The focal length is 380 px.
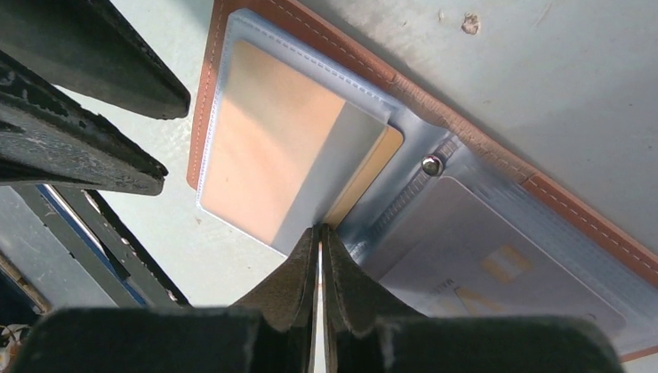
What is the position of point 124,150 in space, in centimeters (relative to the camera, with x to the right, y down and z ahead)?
(-5.0, -0.9, 9.2)

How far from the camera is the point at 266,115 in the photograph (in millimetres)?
124

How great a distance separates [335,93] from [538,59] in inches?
1.98

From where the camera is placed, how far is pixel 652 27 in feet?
0.241

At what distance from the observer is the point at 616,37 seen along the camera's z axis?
0.252ft

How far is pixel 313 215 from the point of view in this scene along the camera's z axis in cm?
14.3

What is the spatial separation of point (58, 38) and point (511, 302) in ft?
0.454

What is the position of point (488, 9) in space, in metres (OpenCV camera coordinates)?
(0.035, -0.039, 0.085)

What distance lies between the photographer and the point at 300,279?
92mm

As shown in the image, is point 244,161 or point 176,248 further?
point 176,248

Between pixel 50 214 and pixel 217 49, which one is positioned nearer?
pixel 217 49

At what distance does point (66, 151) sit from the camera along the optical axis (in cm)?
8.8

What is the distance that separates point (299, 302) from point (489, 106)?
6.6 cm

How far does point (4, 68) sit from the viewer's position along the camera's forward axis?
0.231ft

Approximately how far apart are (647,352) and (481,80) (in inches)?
3.65

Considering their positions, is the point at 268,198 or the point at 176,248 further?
the point at 176,248

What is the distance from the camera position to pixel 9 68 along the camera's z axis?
0.071 metres
